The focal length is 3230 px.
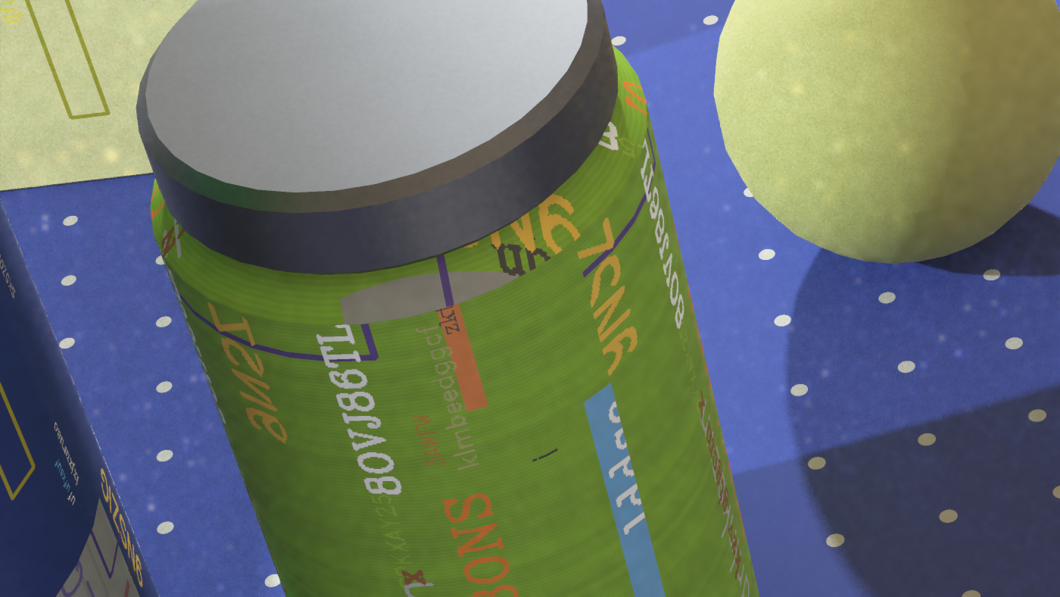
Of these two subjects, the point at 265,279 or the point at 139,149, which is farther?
the point at 139,149

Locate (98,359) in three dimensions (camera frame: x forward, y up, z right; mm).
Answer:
(642, -12, -86)

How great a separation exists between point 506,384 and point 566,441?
0.016 metres

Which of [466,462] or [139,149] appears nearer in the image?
[466,462]

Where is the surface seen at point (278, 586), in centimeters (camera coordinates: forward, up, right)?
(58.2, -5.2, -4.5)

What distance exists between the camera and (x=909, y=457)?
574 millimetres

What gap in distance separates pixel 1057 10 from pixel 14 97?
22.1 cm

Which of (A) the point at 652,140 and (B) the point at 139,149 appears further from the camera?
(B) the point at 139,149

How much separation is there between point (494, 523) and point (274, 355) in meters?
0.043

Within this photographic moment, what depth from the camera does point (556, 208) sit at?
45.4 cm

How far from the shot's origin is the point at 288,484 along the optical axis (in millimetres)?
481

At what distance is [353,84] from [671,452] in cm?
7.7

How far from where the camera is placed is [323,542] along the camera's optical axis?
19.11 inches

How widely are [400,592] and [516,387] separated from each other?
0.044 m

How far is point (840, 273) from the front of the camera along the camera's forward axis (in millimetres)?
615

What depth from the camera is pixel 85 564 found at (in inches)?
18.17

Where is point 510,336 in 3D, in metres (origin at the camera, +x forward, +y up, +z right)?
(0.454, -0.005, -0.003)

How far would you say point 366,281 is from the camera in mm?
449

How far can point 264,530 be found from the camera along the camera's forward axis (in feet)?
1.654

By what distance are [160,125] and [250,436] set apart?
51 mm

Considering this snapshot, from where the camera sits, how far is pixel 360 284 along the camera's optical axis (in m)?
0.449
